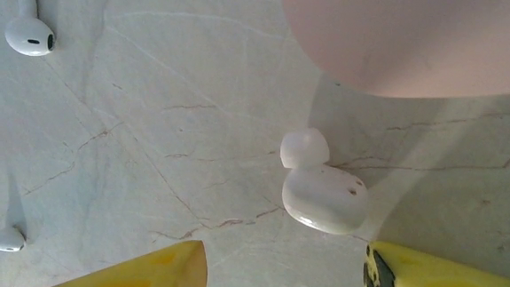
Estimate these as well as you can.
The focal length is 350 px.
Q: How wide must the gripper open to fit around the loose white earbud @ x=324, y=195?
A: ~1.6 centimetres
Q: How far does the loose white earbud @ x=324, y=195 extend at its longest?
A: ~2.8 centimetres
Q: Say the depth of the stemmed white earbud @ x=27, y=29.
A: ~13.4 centimetres
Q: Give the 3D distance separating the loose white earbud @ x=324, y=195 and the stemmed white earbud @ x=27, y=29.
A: ~13.3 centimetres
